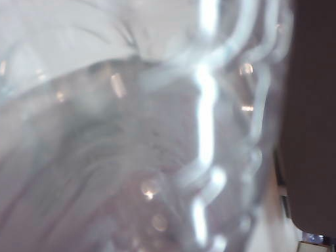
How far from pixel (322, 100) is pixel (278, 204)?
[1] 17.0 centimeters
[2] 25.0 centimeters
[2]
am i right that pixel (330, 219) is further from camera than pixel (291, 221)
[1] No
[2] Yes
[1]
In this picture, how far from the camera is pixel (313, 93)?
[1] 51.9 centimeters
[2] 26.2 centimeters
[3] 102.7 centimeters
[1]
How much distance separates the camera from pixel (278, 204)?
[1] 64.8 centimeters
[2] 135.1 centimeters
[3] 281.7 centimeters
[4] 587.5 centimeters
[1]
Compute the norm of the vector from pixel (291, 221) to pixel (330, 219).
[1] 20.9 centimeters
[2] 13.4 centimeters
[2]
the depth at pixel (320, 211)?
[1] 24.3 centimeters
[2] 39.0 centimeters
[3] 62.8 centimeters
[3]
